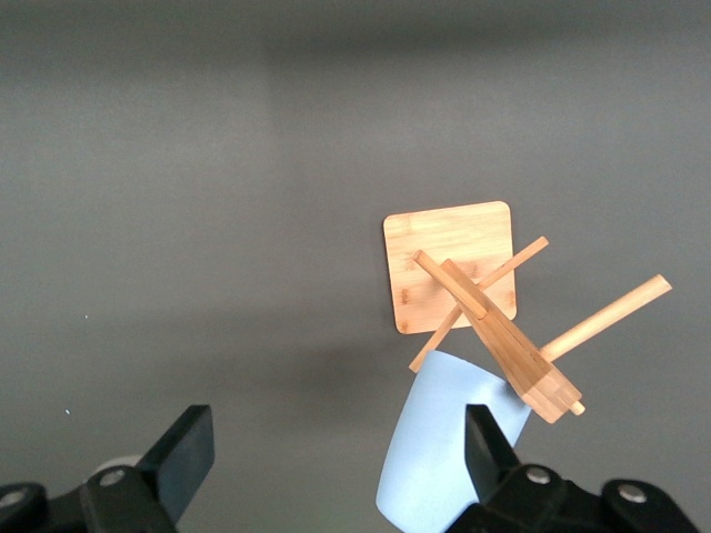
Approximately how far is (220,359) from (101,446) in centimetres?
23.5

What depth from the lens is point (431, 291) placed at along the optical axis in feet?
1.862

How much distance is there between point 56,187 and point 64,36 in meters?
0.186

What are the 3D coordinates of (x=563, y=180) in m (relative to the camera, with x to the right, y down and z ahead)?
(0.262, -0.112, 0.546)

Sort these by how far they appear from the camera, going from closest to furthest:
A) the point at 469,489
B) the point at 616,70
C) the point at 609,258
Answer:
the point at 469,489 < the point at 616,70 < the point at 609,258

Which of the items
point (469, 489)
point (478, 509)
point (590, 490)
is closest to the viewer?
point (478, 509)

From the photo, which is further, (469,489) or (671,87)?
(671,87)

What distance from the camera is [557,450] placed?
0.620 metres

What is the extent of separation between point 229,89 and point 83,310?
1.189 ft

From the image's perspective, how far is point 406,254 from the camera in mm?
557

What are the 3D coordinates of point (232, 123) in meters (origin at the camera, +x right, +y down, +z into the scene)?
(-0.159, -0.182, 0.540)

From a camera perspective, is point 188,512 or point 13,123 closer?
point 13,123

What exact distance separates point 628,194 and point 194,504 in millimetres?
756

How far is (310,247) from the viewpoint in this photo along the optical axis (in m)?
0.568

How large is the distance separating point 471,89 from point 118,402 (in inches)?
25.46

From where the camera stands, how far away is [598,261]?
566 millimetres

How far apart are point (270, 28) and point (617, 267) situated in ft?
1.764

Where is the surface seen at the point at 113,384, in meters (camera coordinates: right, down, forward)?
(-0.352, 0.168, 0.612)

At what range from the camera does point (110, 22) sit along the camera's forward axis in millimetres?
519

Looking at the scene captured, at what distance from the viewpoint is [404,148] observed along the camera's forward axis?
54.1cm

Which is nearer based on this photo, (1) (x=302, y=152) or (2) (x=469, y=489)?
(2) (x=469, y=489)

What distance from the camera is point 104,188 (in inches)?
21.98

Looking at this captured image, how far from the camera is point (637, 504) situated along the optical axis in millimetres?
91
